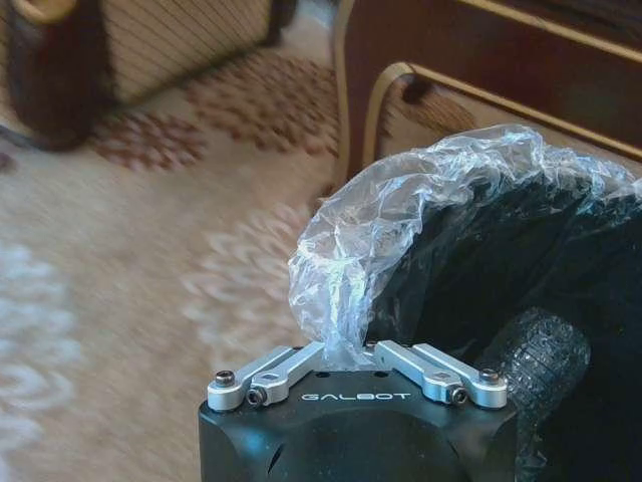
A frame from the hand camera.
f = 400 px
For this photo, is pixel (234, 192) or pixel (100, 287) closer to the camera?
Answer:
It's pixel (100, 287).
Between pixel (199, 165) and pixel (566, 102), what's the distance? No need to be exact.
Answer:
About 63 cm apart.
How much distance separates the camera from pixel (199, 165)? No need to be exact.
Answer:
Its depth is about 80 cm.
Which sits in front relative to the camera, pixel (566, 102) or pixel (156, 50)?
Answer:
It looks like pixel (566, 102) is nearer.
how far between pixel (141, 138) and pixel (234, 192)
No need to be exact.
Answer:
They're about 25 cm apart.
